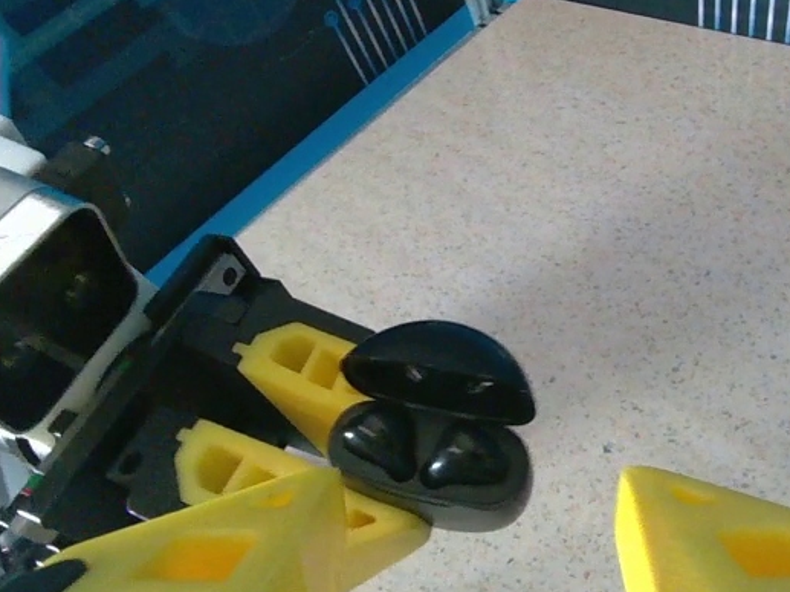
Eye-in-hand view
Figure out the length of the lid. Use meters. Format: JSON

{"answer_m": 0.041}

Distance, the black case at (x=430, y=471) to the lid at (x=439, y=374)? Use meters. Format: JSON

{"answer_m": 0.021}

